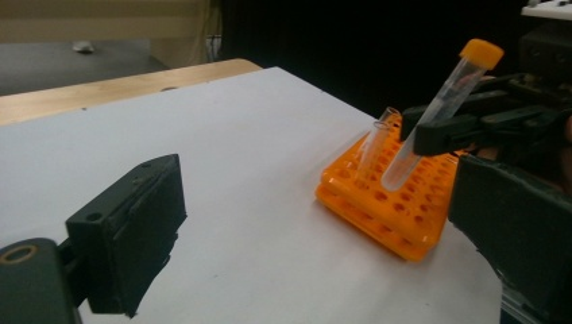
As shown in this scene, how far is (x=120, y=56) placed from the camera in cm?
203.4

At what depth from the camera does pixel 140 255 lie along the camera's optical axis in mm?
70

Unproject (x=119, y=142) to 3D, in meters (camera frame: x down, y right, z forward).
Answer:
(-0.023, -0.192, 0.337)

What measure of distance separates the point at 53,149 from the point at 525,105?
0.427m

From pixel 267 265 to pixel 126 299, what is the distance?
20.4 cm

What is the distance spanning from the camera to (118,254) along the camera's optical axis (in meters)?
0.062

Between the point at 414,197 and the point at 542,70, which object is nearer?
the point at 542,70

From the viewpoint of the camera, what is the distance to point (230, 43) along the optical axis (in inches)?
56.28

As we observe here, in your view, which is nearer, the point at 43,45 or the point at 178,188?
the point at 178,188

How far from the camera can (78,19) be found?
1.279 m

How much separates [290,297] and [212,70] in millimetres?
493

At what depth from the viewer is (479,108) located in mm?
217

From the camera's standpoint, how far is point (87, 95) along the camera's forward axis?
43.0 cm

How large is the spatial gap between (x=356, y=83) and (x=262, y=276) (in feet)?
3.526

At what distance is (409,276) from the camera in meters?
0.285

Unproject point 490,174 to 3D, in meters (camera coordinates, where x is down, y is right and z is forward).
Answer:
(0.004, 0.057, 0.081)

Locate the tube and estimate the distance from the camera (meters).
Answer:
(433, 114), 0.196 meters

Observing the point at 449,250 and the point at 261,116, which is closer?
the point at 449,250
